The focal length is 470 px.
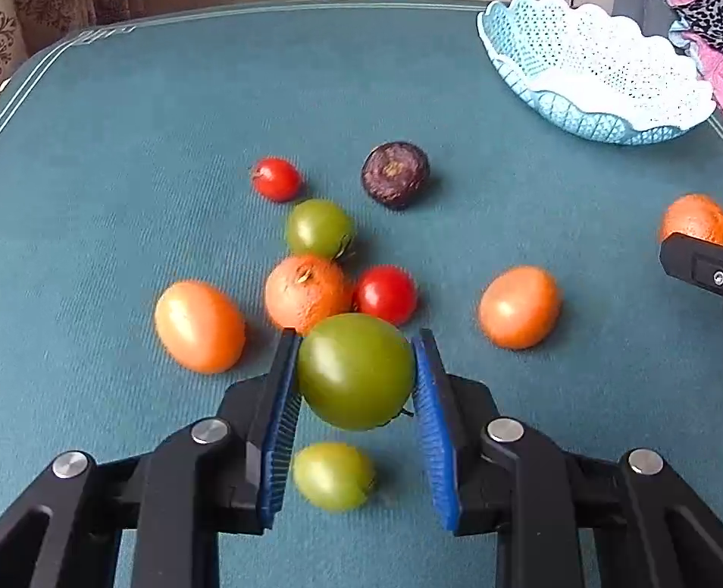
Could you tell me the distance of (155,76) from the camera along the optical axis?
366mm

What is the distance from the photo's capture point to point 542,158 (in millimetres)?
313

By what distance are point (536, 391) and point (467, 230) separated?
4.16 inches

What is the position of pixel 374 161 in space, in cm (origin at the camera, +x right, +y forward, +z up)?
(0.8, 26.9, 7.8)

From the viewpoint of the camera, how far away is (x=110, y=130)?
0.31 m

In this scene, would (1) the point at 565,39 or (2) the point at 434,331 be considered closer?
(2) the point at 434,331

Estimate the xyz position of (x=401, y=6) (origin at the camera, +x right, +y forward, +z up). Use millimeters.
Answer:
(52, 498, 353)

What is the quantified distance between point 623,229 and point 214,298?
25.2cm

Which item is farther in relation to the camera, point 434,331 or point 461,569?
point 434,331

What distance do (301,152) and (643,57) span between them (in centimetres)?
35.4

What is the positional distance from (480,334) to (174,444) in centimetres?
17.9

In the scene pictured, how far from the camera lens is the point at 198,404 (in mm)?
200

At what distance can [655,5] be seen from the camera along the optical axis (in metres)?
1.19

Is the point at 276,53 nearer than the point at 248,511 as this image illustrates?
No

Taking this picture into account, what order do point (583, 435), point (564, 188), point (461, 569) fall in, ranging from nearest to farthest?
point (461, 569) → point (583, 435) → point (564, 188)

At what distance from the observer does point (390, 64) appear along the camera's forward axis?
15.28 inches

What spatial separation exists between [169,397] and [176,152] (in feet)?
0.60

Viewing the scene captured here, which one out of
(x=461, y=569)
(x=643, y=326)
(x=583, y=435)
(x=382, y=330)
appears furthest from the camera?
(x=643, y=326)

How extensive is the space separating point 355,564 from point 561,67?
44.1 centimetres

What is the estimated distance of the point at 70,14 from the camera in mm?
563

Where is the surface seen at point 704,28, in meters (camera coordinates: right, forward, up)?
(1.180, 1.063, 0.837)

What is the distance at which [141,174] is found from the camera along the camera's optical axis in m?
0.28

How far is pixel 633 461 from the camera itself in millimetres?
66
